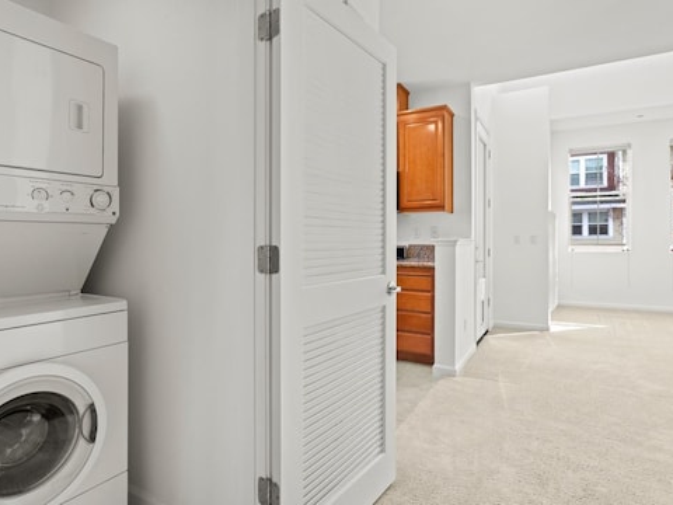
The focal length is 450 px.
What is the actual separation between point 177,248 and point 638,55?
4.13 meters

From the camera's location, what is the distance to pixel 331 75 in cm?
158

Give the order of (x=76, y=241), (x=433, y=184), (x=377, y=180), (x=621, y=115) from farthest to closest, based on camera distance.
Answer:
(x=621, y=115)
(x=433, y=184)
(x=377, y=180)
(x=76, y=241)

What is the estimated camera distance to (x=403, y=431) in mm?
2520

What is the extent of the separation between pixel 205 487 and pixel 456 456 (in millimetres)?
1274

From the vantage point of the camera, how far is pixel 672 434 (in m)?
2.49

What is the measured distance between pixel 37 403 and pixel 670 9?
412 cm

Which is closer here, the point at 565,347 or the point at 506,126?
the point at 565,347

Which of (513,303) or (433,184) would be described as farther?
(513,303)

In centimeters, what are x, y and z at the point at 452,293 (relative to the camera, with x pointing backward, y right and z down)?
(-352, 90, 32)

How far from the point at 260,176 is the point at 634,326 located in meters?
5.76

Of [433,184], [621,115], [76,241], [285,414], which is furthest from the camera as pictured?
[621,115]

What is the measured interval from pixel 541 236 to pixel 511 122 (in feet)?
4.63

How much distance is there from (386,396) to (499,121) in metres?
4.54

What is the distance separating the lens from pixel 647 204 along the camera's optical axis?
21.7 ft

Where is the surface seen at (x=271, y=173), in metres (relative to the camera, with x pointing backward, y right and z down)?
(-1.36, -0.20, -0.24)

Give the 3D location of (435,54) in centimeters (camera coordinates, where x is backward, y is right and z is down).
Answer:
(-368, 81, -162)

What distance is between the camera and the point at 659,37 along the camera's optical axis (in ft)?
11.3

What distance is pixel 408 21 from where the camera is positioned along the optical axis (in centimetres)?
318

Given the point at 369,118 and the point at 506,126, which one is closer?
the point at 369,118

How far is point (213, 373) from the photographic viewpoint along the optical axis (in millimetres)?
1490

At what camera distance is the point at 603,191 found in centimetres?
693

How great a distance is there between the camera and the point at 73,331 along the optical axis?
56.1 inches
